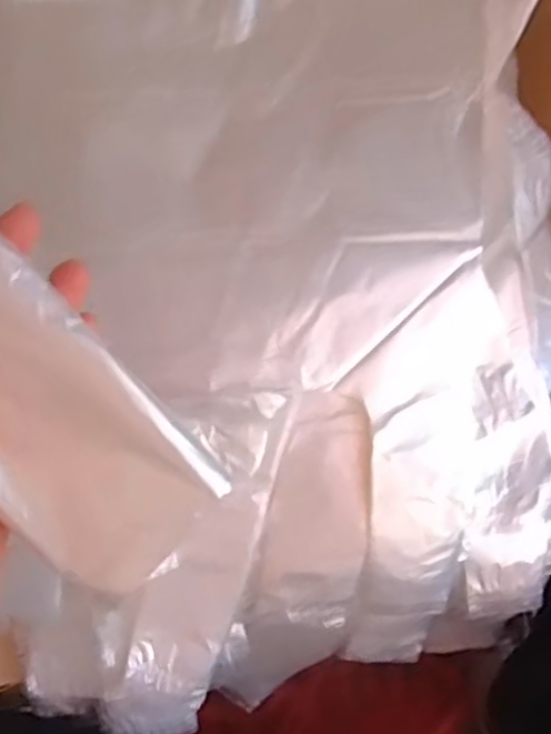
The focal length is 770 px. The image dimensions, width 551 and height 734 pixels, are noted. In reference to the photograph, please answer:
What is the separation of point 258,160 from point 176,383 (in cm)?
11.7

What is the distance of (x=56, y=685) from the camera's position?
369 millimetres

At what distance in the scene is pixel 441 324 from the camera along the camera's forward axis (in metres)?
0.379

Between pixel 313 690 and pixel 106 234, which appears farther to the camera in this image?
pixel 313 690

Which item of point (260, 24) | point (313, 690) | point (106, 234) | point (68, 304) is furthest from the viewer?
point (313, 690)

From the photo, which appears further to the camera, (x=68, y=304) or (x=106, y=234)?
(x=106, y=234)

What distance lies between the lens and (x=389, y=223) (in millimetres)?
376

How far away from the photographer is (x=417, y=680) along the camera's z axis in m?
0.692

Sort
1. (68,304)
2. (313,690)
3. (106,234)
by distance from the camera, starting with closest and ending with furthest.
(68,304) < (106,234) < (313,690)

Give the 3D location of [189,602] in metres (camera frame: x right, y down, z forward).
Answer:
(-0.042, 0.115, 0.365)

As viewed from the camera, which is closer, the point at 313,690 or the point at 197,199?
the point at 197,199

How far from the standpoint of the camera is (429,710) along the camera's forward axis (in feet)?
2.252

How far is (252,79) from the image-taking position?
1.301 feet

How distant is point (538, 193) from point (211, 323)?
0.201m

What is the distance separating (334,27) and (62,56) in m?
0.135

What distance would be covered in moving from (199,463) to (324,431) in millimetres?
116

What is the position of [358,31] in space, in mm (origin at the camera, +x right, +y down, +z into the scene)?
(40, -165, 400)

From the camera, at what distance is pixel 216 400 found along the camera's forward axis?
14.17 inches

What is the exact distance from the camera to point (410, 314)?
375 mm

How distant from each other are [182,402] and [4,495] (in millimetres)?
117

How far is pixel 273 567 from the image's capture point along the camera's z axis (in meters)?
0.368

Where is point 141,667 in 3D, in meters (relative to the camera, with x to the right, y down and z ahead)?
(-0.064, 0.144, 0.354)

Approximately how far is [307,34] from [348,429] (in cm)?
20.0
